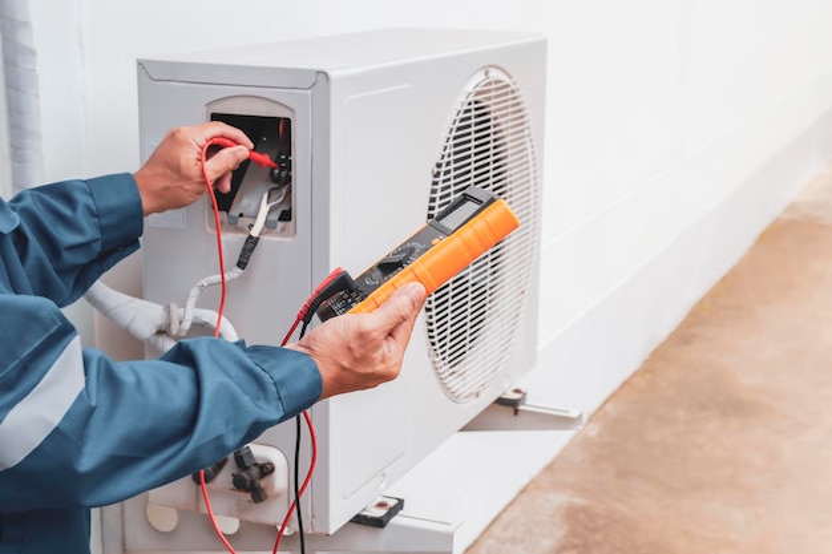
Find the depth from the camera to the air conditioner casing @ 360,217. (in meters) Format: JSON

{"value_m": 1.886}

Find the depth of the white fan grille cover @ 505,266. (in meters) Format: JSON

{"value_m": 2.266}

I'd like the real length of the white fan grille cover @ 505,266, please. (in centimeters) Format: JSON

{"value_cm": 41.4}

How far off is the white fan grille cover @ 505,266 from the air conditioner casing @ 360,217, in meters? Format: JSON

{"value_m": 0.421}

